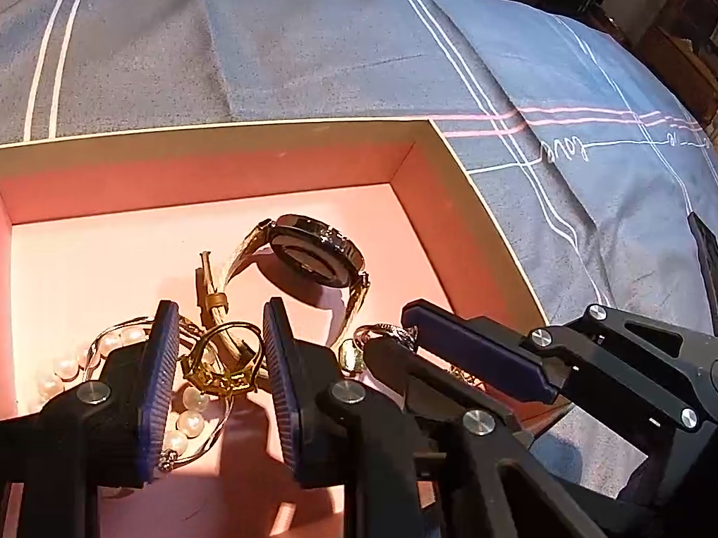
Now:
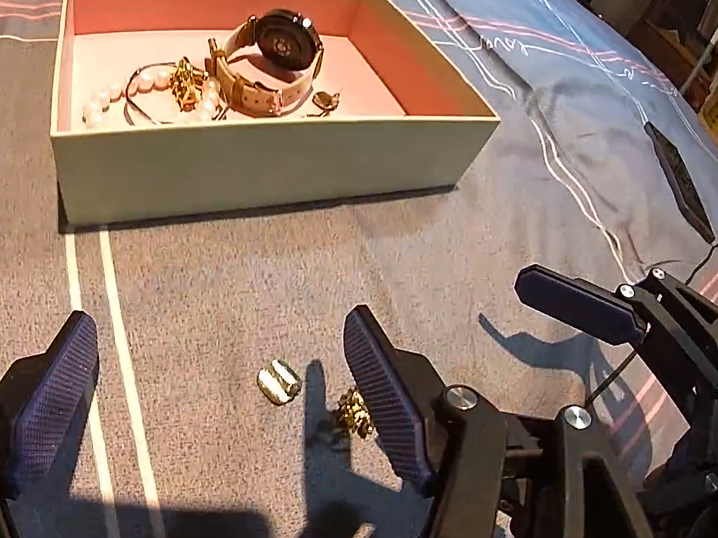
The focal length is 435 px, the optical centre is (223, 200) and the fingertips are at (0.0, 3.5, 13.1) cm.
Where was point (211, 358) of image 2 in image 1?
out of view
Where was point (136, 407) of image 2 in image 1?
out of view
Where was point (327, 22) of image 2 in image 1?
[366, 171]
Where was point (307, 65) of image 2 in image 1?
[342, 286]
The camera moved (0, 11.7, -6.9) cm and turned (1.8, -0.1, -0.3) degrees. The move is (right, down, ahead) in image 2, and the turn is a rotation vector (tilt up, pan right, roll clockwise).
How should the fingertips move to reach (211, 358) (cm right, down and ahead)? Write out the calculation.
Same point in image 1: out of view, so can't triangulate
Depth by eye ≈ 13.7 cm
Right of the camera ≈ -0.4 cm
Down from the camera ≈ 5.2 cm
From the fingertips = (right, down, depth) - fingertips = (-0.4, 5.2, 13.7) - (0.0, 3.5, 13.1) = (-0.4, 1.7, 0.6) cm
Between the fingers? no
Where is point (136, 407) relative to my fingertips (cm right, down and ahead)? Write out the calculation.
Same point in image 1: out of view, so can't triangulate
Depth by eye ≈ 12.2 cm
Right of the camera ≈ -2.7 cm
Down from the camera ≈ 6.4 cm
From the fingertips = (right, down, depth) - fingertips = (-2.7, 6.4, 12.2) - (0.0, 3.5, 13.1) = (-2.7, 2.9, -0.9) cm
Between the fingers? no
